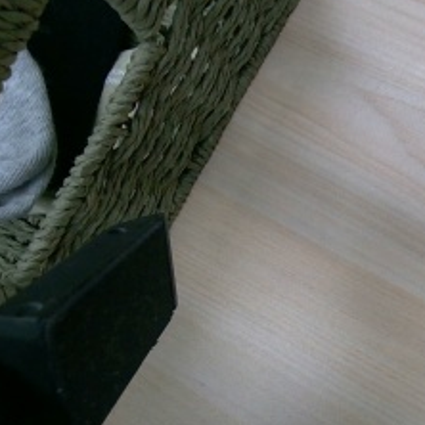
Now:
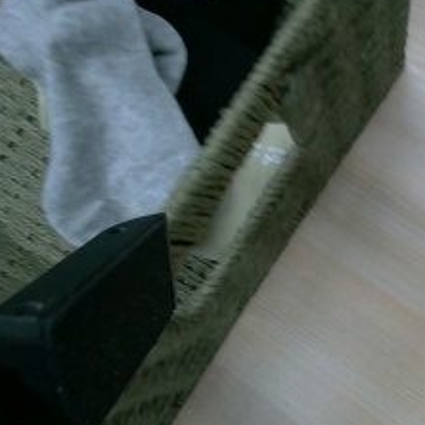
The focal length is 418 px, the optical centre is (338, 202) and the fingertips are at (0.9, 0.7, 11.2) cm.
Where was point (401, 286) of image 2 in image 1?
[327, 230]
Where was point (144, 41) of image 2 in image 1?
out of view
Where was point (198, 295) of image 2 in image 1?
[27, 253]
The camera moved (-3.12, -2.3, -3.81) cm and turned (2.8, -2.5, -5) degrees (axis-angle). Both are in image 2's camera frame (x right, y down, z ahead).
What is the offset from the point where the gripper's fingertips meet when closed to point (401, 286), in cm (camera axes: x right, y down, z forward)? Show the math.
Match in image 1: (327, 230)
Lens distortion: small
Without the rotation = (327, 230) rotated by (-2.8, 2.5, 5) degrees = (342, 250)
Shift in x = 342 − 401 = -59 px
Pixels from centre = 342 − 338 = 4 px
Depth = (focal length × move right − pixels from centre × move ahead) ÷ shift = (418 × (-3.12) − 4 × (-3.81)) ÷ (-59) = (-1304.16 − (-15.24)) ÷ (-59) = -1288.92 ÷ (-59) = 21.8 cm
Right of the camera = (x − centre x) × depth ÷ focal length = (401 − 338) × 21.8 ÷ 418 = 3.3 cm
Down from the camera = (y − centre y) × depth ÷ focal length = (286 − 202) × 21.8 ÷ 418 = 4.4 cm
From the fingertips = (right, down, depth) − fingertips = (3.3, 4.4, 21.8) − (0.9, 0.7, 11.2) = (2.4, 3.7, 10.6) cm
Is that point where the fingertips would close? no
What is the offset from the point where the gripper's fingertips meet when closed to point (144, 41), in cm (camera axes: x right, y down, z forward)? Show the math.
Match in image 1: out of view, so can't triangulate
Depth by eye ≈ 22.0 cm
Right of the camera ≈ -10.3 cm
Down from the camera ≈ -8.6 cm
From the fingertips = (right, down, depth) − fingertips = (-10.3, -8.6, 22.0) − (0.9, 0.7, 11.2) = (-11.2, -9.3, 10.8) cm
Is that point where the fingertips would close? no
